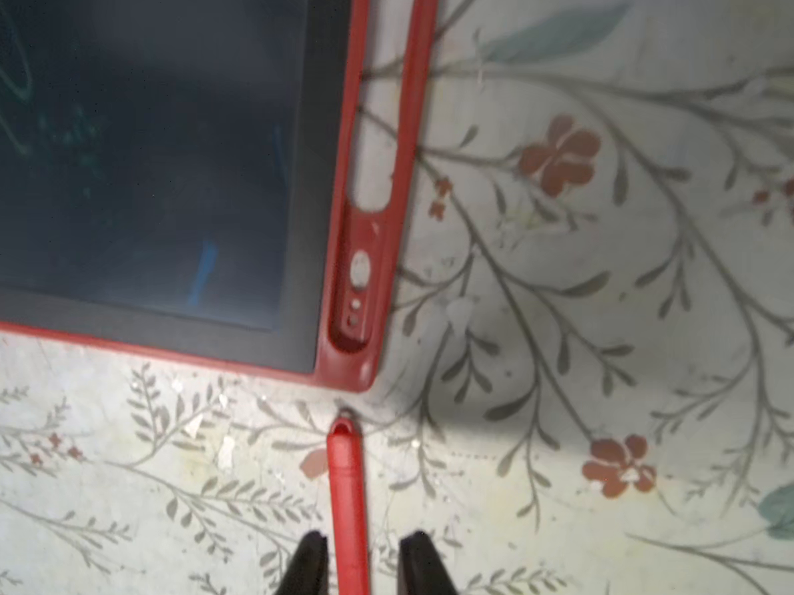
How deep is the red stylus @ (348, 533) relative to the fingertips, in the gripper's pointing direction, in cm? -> Approx. 2.3cm
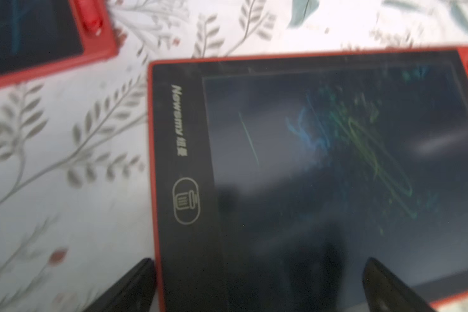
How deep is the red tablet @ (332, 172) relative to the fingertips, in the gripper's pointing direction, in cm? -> Approx. 3.9cm
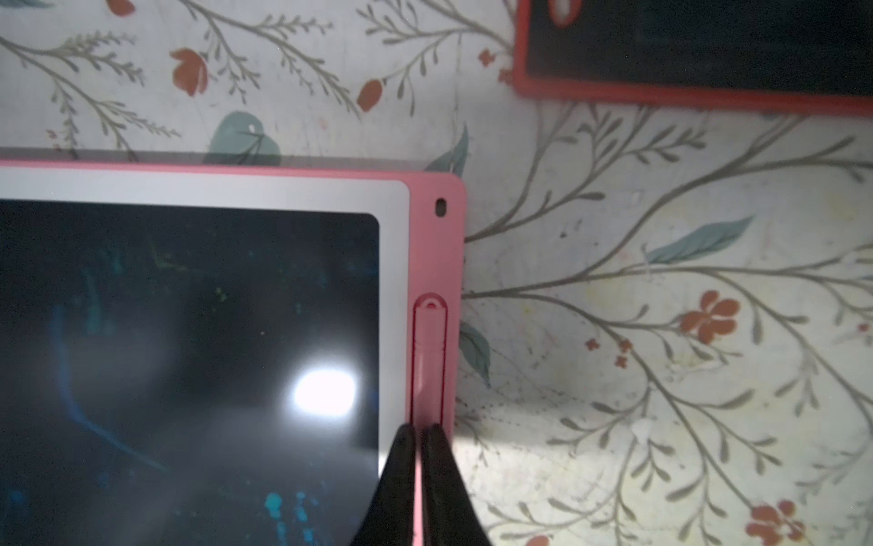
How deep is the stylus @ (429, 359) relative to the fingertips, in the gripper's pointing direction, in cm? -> Approx. 0.7cm
